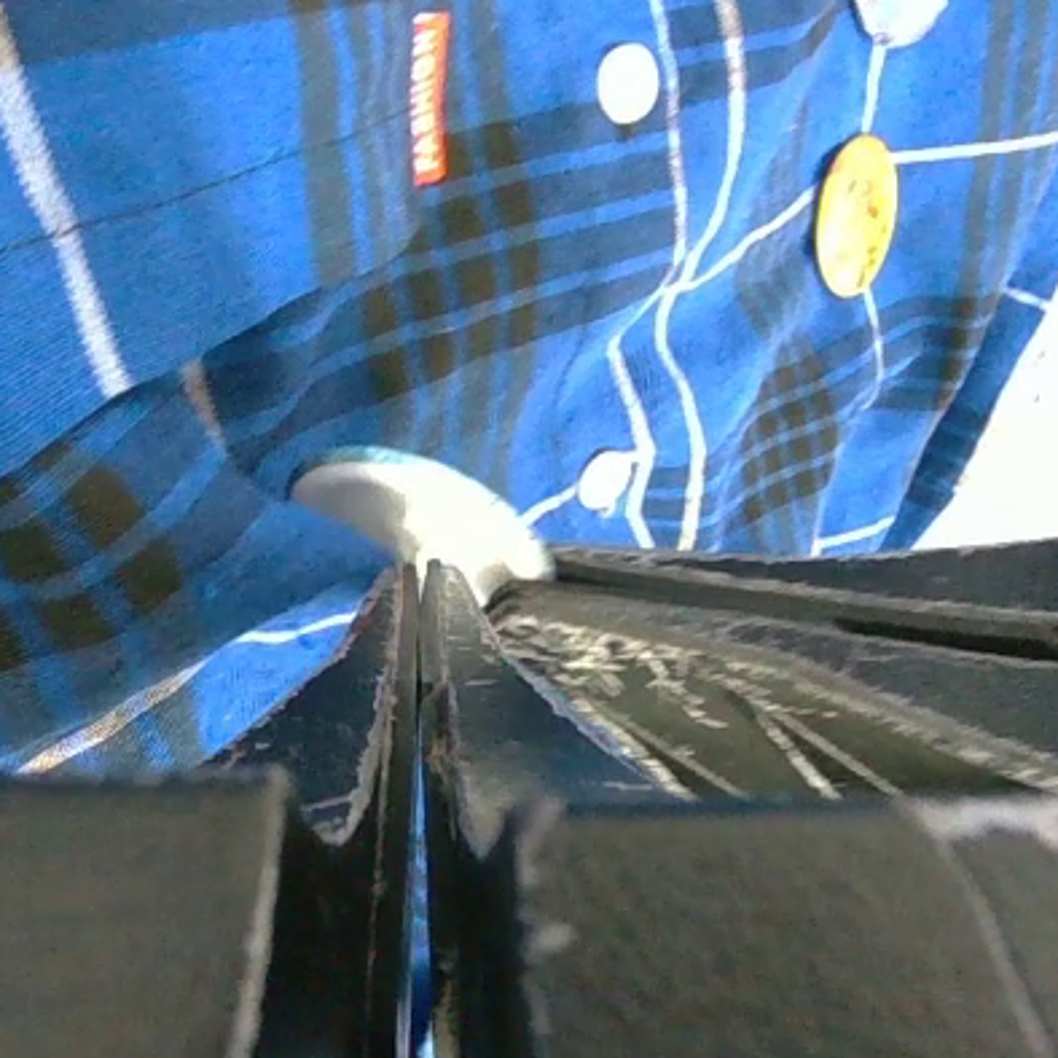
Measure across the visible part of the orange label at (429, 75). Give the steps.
Real span ≈ 2.6 cm
Edges: (426, 186), (432, 12)
Span in the image = √((432 - 426)² + (186 - 12)²) = 174 px
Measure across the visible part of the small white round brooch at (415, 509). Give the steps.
Real span ≈ 3.2 cm
Edges: (330, 455), (523, 578)
Span in the image = √((523 - 330)² + (578 - 455)²) = 229 px
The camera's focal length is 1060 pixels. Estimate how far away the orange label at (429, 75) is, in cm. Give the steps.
Distance from the camera = focal length × real span / span in the image = 1060 × 2.6 / 174 = 15.8 cm
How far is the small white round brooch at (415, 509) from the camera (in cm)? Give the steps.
Distance from the camera = focal length × real span / span in the image = 1060 × 3.2 / 229 = 14.8 cm
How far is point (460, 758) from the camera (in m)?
0.08
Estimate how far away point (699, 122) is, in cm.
20.7
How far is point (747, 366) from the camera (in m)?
0.27
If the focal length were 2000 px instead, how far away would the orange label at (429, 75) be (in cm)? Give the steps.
Distance from the camera = focal length × real span / span in the image = 2000 × 2.6 / 174 = 29.9 cm
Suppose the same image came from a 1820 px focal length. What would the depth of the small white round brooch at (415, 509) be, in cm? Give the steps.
Distance from the camera = focal length × real span / span in the image = 1820 × 3.2 / 229 = 25.4 cm
